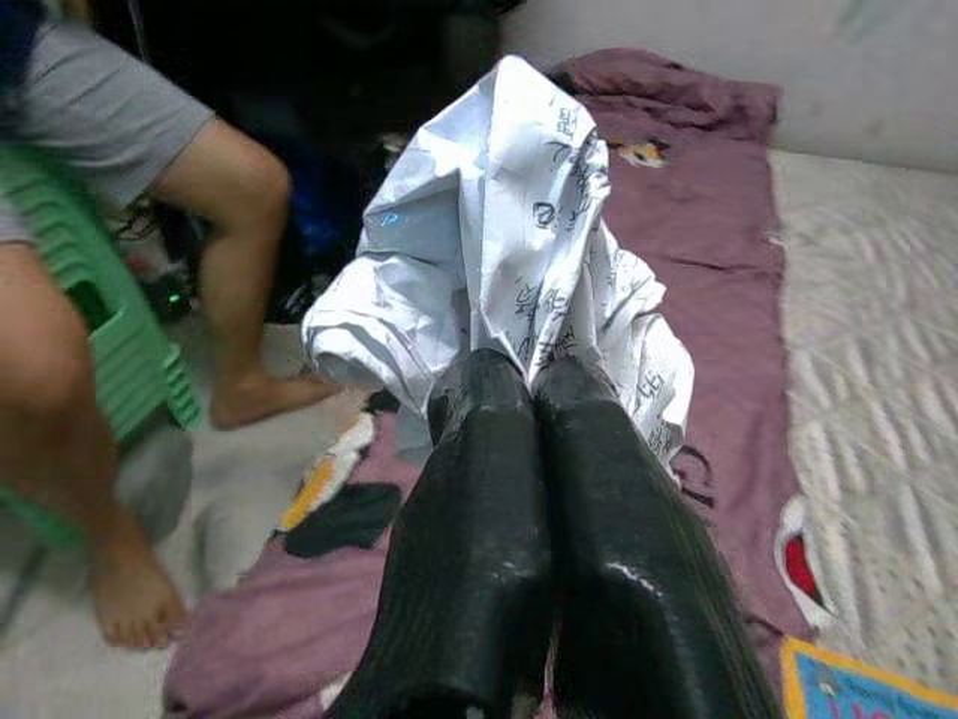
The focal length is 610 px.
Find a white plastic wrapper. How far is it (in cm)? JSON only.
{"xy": [487, 250], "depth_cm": 10.0}
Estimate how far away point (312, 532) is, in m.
0.466
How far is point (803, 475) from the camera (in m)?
0.569
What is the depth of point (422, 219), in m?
0.118
